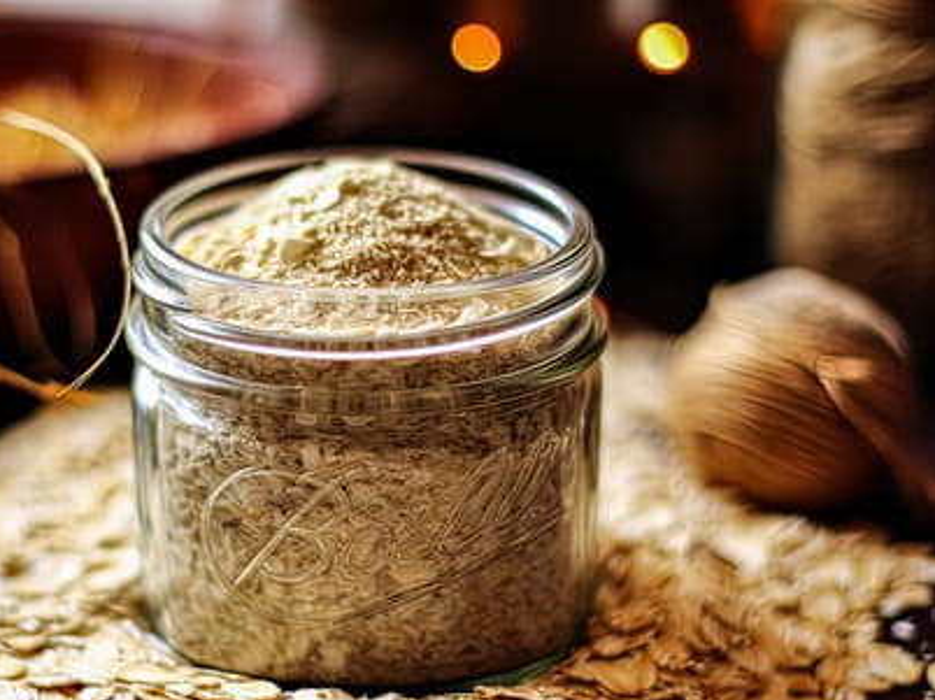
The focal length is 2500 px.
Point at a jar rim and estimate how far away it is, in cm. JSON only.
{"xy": [424, 161], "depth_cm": 45.1}
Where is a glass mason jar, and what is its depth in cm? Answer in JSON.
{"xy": [370, 450], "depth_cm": 39.1}
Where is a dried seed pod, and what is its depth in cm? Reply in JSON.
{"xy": [798, 394], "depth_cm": 45.8}
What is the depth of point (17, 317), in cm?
50.0
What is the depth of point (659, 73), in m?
0.537
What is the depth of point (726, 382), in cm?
46.5
